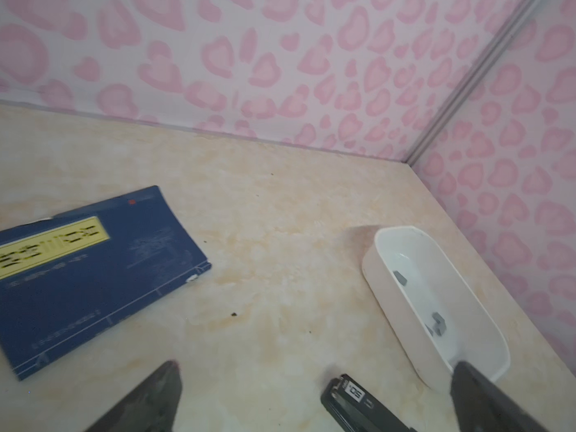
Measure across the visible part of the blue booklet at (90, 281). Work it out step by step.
Physical size ≈ 12.9 cm
Endpoints: (52, 217), (116, 324)
Size in the image = √((116 - 52)² + (324 - 217)²) = 125 px
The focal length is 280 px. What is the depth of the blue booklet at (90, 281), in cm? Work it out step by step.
Distance from the camera = focal length × physical size / size in the image = 280 × 12.9 / 125 = 28.9 cm
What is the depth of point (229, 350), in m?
0.309
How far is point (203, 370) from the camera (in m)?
0.286
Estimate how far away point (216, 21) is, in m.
0.442
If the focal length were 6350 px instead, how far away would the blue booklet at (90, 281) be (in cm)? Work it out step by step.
Distance from the camera = focal length × physical size / size in the image = 6350 × 12.9 / 125 = 655.3 cm
